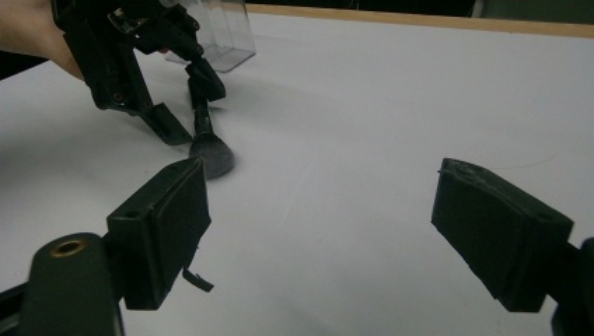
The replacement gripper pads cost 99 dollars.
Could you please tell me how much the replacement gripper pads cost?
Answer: 99 dollars.
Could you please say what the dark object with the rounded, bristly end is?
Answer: It looks like a brush with dark bristles.
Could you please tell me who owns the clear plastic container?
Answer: Sorry, the photo can't tell that.
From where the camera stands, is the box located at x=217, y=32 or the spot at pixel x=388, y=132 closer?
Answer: the spot at pixel x=388, y=132
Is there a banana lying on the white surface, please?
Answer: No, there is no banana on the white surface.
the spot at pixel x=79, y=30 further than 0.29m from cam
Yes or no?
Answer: no
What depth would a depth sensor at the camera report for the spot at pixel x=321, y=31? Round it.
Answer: roughly 0.41m
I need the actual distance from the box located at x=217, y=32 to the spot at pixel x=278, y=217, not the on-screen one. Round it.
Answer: roughly 0.25m
